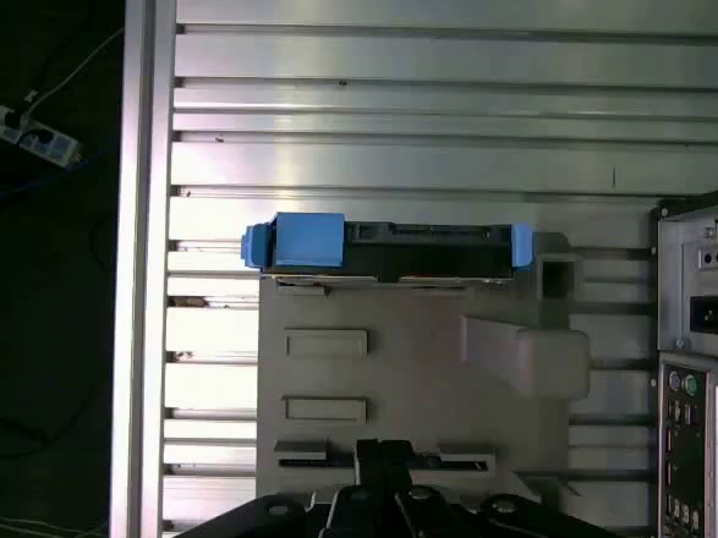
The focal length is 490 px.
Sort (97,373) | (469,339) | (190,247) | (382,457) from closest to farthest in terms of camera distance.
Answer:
(382,457), (469,339), (190,247), (97,373)

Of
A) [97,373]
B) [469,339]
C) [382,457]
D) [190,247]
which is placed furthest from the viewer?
[97,373]

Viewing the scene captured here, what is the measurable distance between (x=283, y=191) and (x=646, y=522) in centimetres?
35.0

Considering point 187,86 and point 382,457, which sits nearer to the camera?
point 382,457

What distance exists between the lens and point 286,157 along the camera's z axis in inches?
13.79

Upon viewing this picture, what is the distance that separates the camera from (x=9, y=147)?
1.153 meters

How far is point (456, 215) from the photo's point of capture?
0.349 metres

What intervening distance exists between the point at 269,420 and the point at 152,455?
90 mm

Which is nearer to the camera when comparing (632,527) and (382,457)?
(382,457)

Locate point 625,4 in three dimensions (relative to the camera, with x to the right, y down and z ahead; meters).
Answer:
(0.195, -0.194, 0.358)

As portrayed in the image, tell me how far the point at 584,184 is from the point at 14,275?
4.157 feet

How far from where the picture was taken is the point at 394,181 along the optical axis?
351mm

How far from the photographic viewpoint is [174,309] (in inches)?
13.49

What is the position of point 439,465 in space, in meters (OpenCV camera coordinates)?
(0.052, 0.127, 0.313)

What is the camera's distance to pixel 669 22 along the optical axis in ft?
1.175

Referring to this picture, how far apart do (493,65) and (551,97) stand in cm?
4.8

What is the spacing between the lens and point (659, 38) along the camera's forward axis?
14.24 inches

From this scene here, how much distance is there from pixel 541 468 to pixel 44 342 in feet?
3.910

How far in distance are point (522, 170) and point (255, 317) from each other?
219mm

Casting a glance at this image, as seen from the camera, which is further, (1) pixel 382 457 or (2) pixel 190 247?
(2) pixel 190 247

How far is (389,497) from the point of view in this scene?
0.383 ft

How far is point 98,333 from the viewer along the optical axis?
3.750 feet

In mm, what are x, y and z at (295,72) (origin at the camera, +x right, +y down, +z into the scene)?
(-46, -143, 353)
